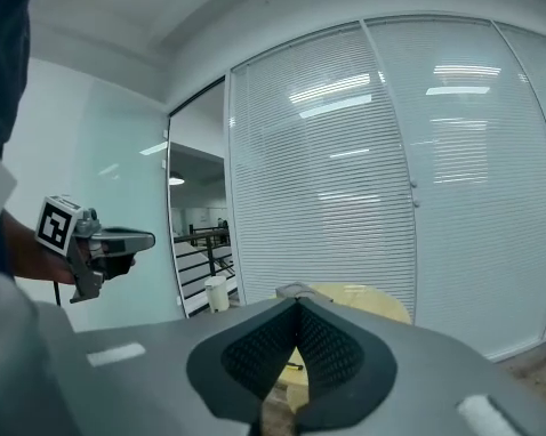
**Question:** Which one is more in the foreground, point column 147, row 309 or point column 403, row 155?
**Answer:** Point column 403, row 155.

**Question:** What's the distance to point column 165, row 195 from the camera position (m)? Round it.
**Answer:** ~1.7 m.

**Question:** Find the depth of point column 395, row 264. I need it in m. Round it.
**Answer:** ~0.7 m.

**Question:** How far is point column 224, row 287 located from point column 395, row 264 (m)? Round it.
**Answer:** ~2.0 m.

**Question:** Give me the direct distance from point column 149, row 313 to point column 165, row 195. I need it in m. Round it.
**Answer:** ~1.2 m.

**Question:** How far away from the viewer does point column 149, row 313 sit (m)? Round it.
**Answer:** ~1.4 m.

